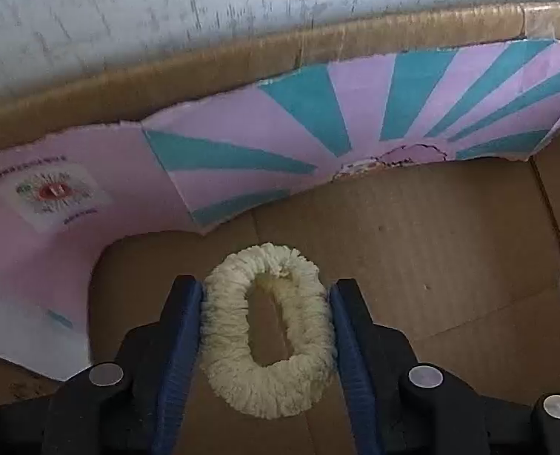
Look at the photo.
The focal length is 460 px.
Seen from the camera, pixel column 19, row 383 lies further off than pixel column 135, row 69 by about 27 mm.
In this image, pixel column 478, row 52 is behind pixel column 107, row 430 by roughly 42 mm.
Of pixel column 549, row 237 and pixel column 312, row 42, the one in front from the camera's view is pixel column 312, row 42.
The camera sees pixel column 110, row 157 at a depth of 109 mm.
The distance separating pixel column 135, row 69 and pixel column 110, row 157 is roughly 27 mm.
